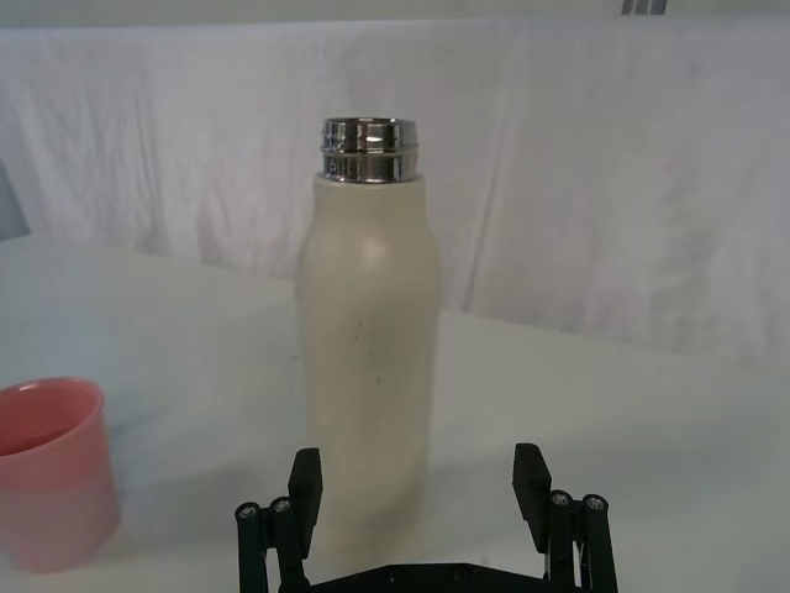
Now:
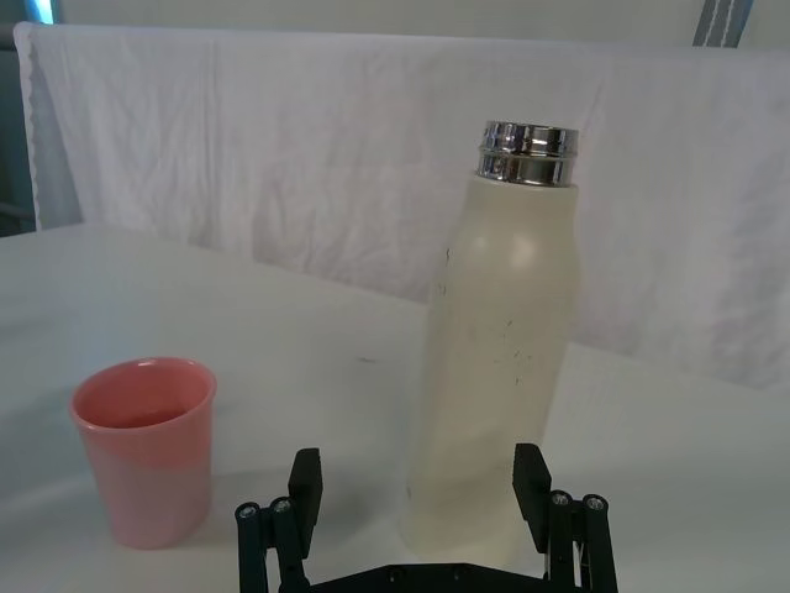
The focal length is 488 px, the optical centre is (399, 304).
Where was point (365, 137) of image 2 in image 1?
[297, 129]
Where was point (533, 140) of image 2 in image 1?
[368, 137]
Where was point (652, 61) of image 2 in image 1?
[568, 33]
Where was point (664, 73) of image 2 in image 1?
[581, 45]
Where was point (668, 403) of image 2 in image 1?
[600, 377]
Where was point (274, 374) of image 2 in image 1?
[205, 380]
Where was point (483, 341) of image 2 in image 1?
[342, 344]
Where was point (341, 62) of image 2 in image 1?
[265, 53]
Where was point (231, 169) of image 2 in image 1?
[169, 170]
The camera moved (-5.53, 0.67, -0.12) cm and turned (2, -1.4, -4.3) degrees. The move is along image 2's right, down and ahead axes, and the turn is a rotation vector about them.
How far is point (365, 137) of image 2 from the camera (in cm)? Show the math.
Same point in image 1: (297, 129)
Lens distortion: small
Without the rotation = (297, 129) rotated by (-2, 1.4, 4.3) degrees = (323, 142)
Parallax in x = 323 − 365 = -42 px
Pixels from centre = 323 − 399 = -76 px
Depth = (focal length × move right − pixels from centre × move ahead) / parallax = (488 × (-5.53) − (-76) × (-0.12)) / (-42) = (-2698.64 − 9.12) / (-42) = -2707.76 / (-42) = 64.5 cm
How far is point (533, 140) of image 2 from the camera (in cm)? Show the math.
Same point in image 1: (368, 137)
Lens distortion: small
Without the rotation = (368, 137) rotated by (-2, 1.4, 4.3) degrees = (392, 155)
Parallax in x = 392 − 533 = -141 px
Pixels from centre = 392 − 399 = -7 px
Depth = (focal length × move right − pixels from centre × move ahead) / parallax = (488 × (-5.53) − (-7) × (-0.12)) / (-141) = (-2698.64 − 0.84) / (-141) = -2699.48 / (-141) = 19.1 cm
